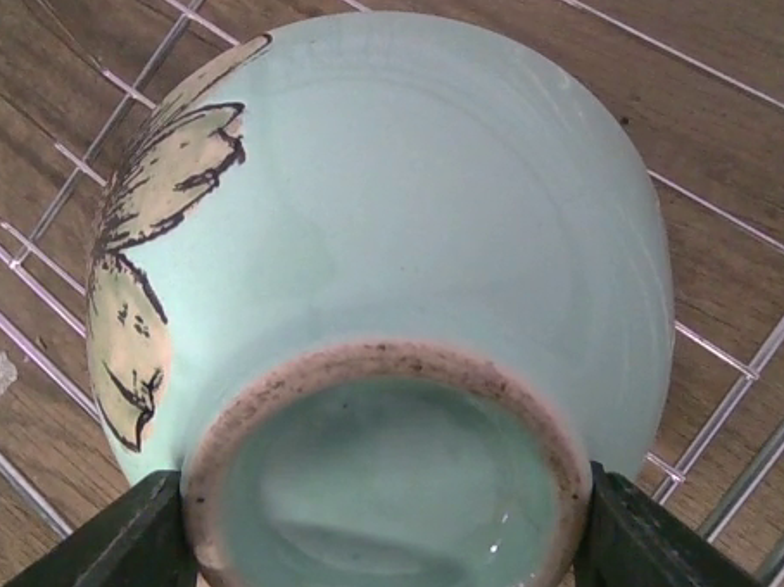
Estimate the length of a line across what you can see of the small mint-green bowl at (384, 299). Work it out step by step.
Physical size ≈ 9.1 cm
Edges: (88, 337), (672, 337)
Size in pixels = 672 − 88 = 584 px
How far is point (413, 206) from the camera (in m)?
0.086
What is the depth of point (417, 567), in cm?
9.2
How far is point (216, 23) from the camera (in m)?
0.248
